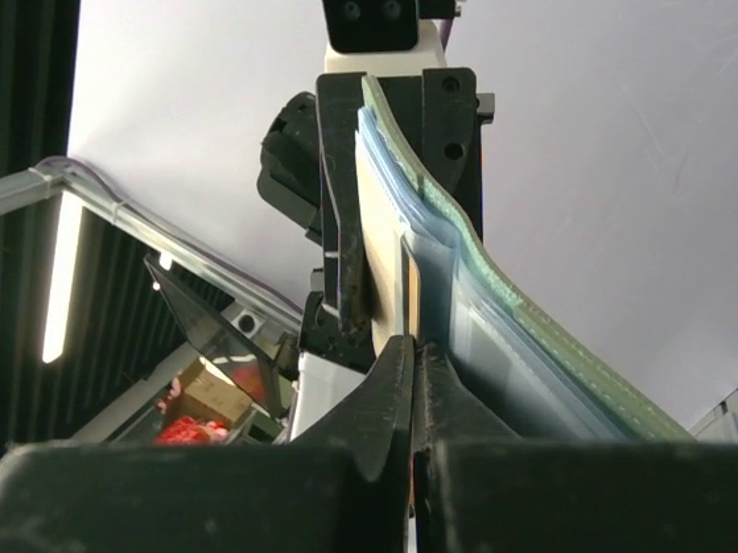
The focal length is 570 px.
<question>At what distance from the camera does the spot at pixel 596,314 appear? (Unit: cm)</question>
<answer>The camera is 66.0 cm from the spot at pixel 596,314.</answer>
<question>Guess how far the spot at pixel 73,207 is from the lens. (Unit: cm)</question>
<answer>Maybe 282.8 cm.</answer>
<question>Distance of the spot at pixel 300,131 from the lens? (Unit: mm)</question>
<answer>Its depth is about 327 mm.</answer>
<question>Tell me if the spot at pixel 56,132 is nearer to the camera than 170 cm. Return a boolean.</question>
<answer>false</answer>
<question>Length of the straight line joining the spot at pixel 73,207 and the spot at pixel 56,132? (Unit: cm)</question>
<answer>51.5 cm</answer>
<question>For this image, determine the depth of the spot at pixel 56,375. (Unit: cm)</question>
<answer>The camera is 364.9 cm from the spot at pixel 56,375.</answer>
